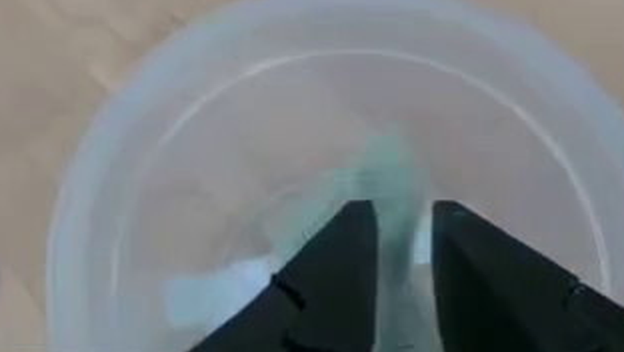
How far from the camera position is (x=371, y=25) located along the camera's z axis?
0.437 ft

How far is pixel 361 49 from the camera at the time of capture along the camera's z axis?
5.27 inches

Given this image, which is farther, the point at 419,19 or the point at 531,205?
the point at 531,205

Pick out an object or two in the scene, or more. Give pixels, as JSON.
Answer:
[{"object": "clear cup", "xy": [175, 95]}, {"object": "packet", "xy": [385, 175]}]

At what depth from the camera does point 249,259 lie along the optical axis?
0.156 m

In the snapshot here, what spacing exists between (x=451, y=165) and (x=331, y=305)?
98 mm

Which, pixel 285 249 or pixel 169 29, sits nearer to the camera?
pixel 285 249

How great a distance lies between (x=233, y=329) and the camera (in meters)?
0.067

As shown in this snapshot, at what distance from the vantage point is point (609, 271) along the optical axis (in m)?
0.135

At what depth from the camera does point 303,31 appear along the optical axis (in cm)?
13.2

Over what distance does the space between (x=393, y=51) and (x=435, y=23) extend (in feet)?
0.036

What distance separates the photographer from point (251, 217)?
0.520ft

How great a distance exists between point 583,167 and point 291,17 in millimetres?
70

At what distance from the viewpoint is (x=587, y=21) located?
198 millimetres

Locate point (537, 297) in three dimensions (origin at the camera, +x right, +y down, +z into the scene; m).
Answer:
(0.025, 0.013, 0.072)

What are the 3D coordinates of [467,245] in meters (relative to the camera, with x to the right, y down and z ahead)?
(0.021, 0.009, 0.088)

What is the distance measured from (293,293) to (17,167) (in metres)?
0.128

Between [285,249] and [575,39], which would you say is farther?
[575,39]
